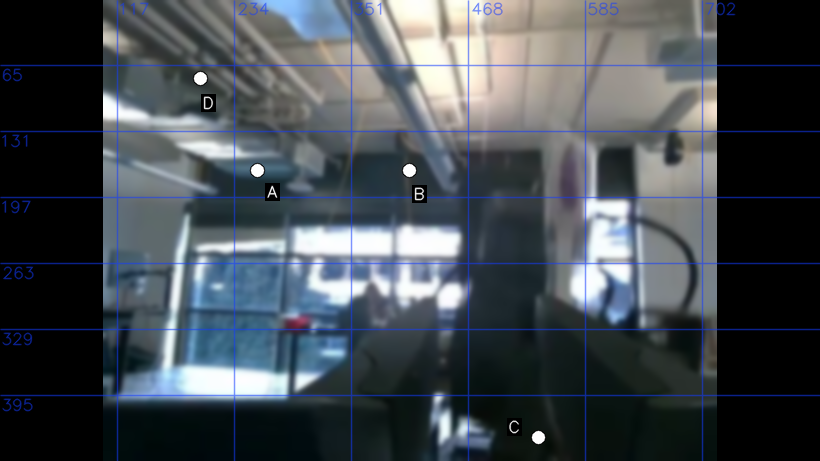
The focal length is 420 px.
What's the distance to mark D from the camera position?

The depth is 3.74 m.

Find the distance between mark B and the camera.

Maybe 5.07 m.

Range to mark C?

Somewhere near 0.16 m.

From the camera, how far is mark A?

About 5.16 m.

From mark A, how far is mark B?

My estimate is 1.82 m.

